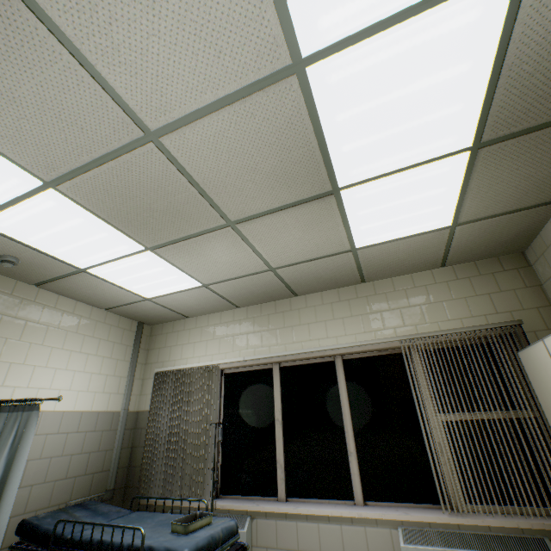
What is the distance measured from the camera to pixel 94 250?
9.47ft

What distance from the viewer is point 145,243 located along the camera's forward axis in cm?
282

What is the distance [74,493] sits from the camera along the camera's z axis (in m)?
3.46

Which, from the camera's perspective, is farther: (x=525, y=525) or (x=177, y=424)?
(x=177, y=424)

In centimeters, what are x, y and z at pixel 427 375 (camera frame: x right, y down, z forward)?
(171, 113, 310)

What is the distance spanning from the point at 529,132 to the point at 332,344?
2768 millimetres

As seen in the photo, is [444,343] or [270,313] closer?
[444,343]

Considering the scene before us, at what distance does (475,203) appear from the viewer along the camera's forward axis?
8.24 feet

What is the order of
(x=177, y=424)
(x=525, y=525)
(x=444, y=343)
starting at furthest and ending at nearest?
(x=177, y=424), (x=444, y=343), (x=525, y=525)

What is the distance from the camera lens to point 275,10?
1.26 meters

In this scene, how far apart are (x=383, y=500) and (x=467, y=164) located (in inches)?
137

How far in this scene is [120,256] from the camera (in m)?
3.05

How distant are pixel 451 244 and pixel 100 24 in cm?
346

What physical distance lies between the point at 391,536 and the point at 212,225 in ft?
11.7

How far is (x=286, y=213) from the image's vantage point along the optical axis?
99.1 inches

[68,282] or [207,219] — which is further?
[68,282]

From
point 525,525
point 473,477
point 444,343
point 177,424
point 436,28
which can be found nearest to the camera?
point 436,28

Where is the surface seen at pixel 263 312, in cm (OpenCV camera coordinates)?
(-20, 58, 439)

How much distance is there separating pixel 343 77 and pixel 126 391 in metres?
4.93

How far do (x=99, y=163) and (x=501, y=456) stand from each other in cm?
449

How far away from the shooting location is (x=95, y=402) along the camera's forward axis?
3934 mm

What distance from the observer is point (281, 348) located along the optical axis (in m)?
4.02

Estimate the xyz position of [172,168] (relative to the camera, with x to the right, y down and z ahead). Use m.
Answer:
(-0.75, -0.78, 2.01)
